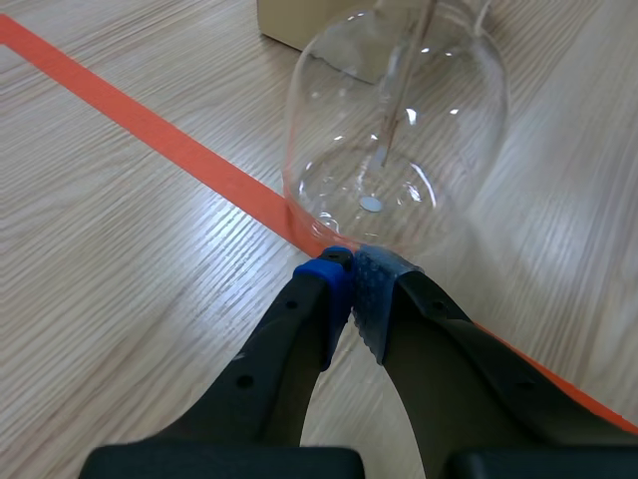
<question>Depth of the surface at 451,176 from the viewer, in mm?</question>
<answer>226 mm</answer>
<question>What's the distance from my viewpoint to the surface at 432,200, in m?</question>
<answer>0.215 m</answer>
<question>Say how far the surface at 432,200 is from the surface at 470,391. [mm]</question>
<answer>145 mm</answer>
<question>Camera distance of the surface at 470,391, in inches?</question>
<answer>3.3 in</answer>
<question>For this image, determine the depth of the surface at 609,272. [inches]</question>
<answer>7.9 in</answer>
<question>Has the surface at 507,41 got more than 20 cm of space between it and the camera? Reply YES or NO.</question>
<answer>YES</answer>
